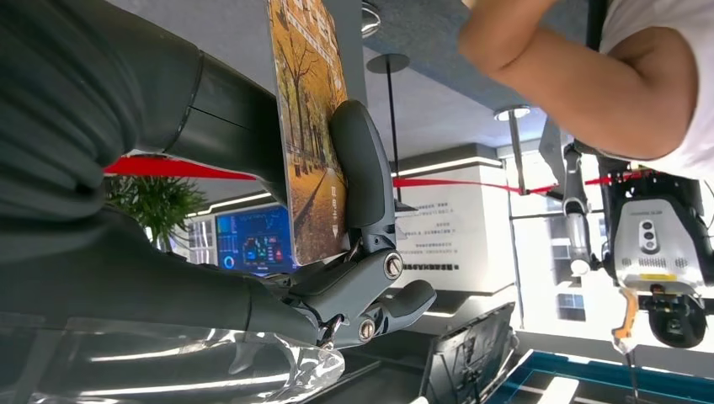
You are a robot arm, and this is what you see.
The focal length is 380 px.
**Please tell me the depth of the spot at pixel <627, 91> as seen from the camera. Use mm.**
Around 536 mm.

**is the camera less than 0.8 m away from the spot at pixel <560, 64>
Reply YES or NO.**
YES

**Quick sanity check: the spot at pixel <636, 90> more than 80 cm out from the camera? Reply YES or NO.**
NO

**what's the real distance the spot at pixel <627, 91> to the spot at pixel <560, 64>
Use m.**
0.105 m

